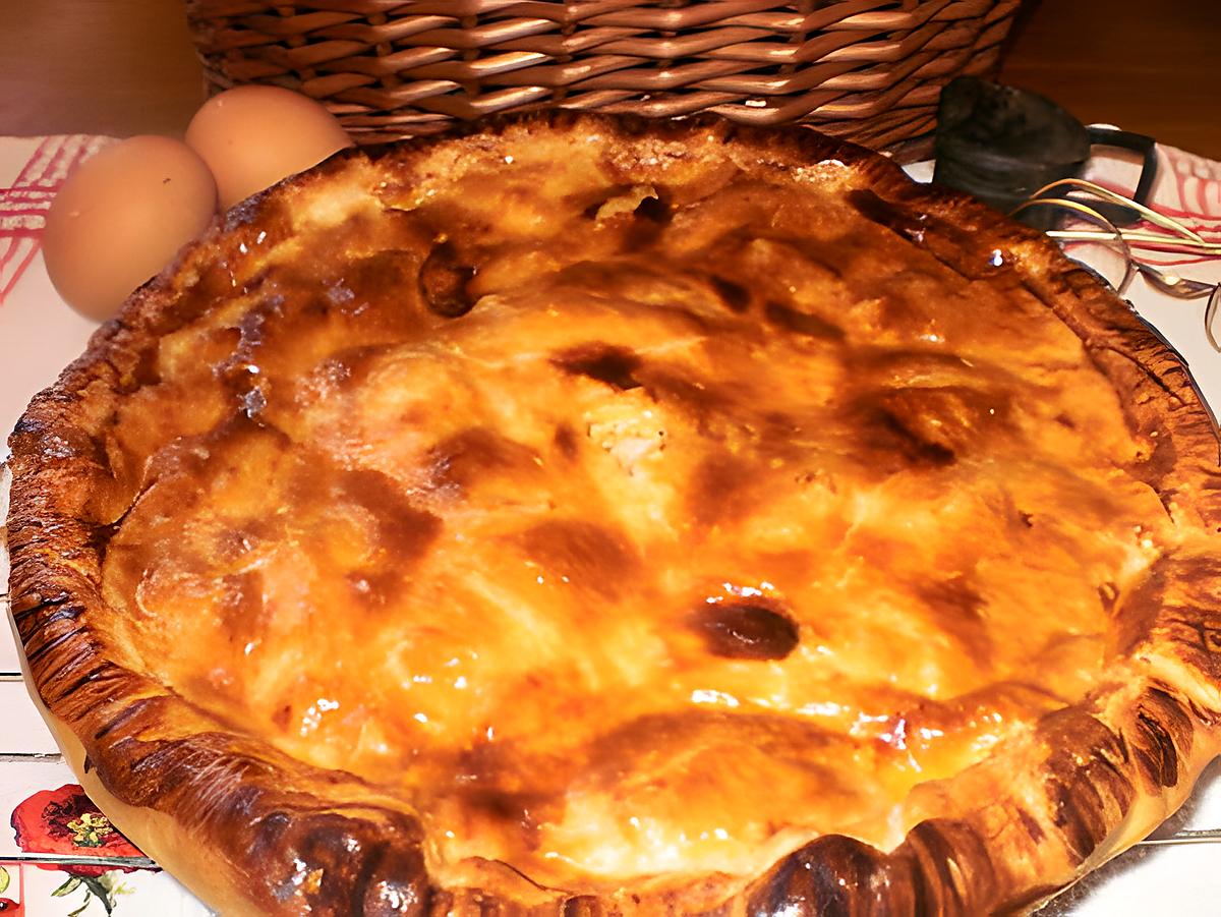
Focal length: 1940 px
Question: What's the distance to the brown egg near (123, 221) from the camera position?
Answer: Around 52.6 cm

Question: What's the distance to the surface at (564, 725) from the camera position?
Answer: Around 37.5 cm

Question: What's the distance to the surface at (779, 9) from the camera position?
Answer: Around 55.5 cm

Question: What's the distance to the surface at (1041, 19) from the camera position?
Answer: Around 76.0 cm

